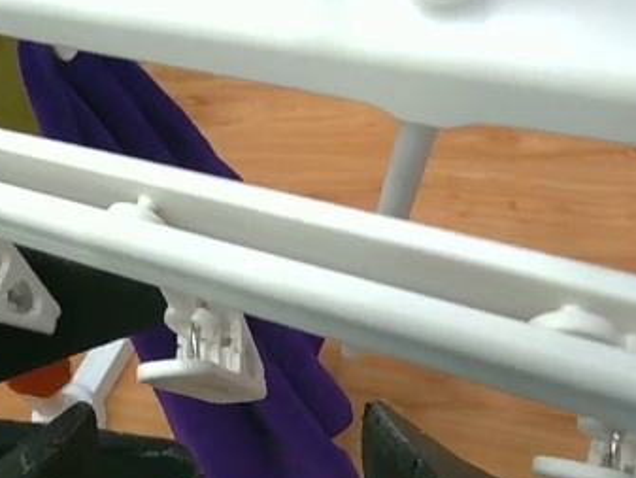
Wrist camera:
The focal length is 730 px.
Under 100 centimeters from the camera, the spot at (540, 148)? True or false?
True.
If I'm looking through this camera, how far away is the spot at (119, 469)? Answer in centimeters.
15.3 centimeters.
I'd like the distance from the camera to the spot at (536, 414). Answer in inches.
20.5 inches.
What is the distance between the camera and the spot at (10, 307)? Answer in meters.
0.187 meters.
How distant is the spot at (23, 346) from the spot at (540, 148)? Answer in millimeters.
546 millimeters.
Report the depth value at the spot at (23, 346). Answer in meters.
0.207 meters.
